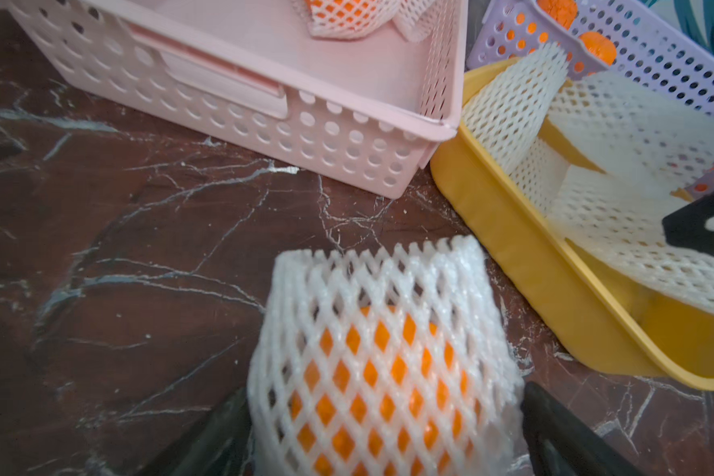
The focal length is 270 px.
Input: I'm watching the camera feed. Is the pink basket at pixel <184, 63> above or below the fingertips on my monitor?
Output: above
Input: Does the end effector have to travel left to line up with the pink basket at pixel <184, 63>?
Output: yes
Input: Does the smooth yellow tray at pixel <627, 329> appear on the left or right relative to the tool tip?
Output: right
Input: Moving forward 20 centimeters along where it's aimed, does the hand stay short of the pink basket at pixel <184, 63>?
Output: no
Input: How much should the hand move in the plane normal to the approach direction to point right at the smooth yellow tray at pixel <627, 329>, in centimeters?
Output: 13.5 centimeters right, 2.1 centimeters down
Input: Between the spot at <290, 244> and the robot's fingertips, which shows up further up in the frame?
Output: the spot at <290, 244>
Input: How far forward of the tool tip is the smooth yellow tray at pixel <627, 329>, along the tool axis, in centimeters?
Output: approximately 5.1 centimeters
